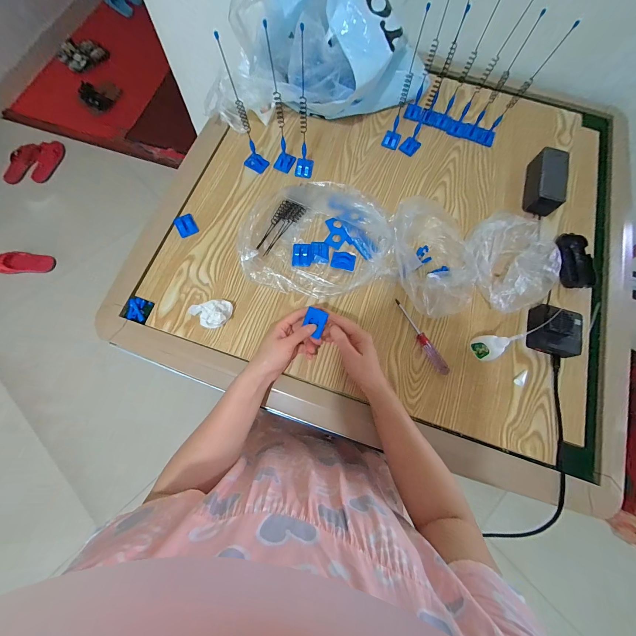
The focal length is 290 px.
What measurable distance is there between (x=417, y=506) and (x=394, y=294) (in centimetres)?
33.1

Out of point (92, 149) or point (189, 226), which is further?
point (92, 149)

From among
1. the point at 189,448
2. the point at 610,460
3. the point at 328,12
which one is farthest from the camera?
the point at 328,12

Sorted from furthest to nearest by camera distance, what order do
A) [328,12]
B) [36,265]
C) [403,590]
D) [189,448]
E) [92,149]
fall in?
[92,149]
[36,265]
[328,12]
[189,448]
[403,590]

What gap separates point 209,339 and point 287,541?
1.055ft

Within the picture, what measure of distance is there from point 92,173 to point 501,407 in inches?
85.02

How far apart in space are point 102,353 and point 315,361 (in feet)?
3.737

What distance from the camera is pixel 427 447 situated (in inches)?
15.96

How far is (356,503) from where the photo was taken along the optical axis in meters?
0.353

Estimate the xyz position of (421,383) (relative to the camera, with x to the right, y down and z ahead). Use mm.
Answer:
(177, 112, 485)

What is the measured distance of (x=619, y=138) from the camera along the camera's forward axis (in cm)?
67.8

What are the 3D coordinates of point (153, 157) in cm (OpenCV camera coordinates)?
(-92.8, -90.5, 161.2)

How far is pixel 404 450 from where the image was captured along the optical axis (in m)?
0.409

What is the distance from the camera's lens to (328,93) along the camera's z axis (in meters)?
0.612

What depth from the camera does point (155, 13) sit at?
0.898m

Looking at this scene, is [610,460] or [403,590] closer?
[403,590]

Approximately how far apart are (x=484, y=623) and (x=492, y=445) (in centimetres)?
28.3

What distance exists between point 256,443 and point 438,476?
0.309 meters

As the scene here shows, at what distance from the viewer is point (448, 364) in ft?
1.624

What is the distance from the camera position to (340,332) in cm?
42.9

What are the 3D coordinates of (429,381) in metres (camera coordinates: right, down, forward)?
(0.190, 0.109, 0.487)

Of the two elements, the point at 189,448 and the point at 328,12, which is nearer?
the point at 189,448

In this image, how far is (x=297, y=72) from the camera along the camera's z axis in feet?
1.974
